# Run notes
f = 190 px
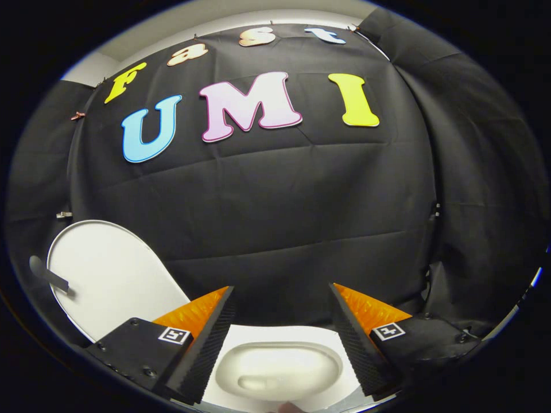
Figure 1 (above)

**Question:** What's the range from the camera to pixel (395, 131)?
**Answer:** About 58.5 centimeters.

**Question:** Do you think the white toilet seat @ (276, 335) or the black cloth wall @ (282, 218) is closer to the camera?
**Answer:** The white toilet seat.

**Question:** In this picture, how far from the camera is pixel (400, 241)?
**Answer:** About 62.4 centimeters.

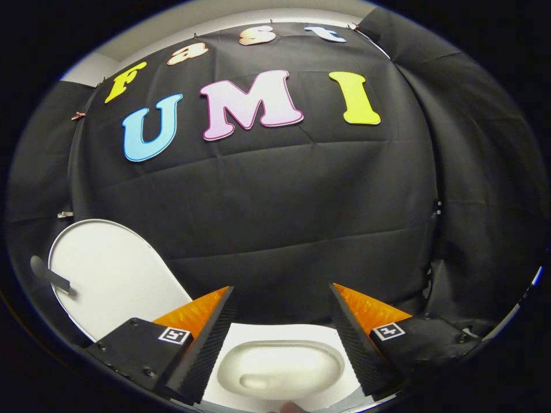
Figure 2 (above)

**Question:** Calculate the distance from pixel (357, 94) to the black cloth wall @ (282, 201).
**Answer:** About 57.9 centimeters.

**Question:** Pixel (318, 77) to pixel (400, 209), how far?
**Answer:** About 68.5 centimeters.

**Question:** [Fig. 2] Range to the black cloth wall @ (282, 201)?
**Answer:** About 61.5 centimeters.

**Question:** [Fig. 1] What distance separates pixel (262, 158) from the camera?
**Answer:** About 60.6 centimeters.

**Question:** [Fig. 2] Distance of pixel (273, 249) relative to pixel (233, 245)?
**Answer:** About 14.0 centimeters.

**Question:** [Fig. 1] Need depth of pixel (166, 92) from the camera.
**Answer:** About 58.5 centimeters.

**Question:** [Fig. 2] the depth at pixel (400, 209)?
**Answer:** About 60.9 centimeters.

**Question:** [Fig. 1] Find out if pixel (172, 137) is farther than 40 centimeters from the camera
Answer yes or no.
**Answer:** Yes.

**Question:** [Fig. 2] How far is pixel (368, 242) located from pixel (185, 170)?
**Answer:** About 72.6 centimeters.

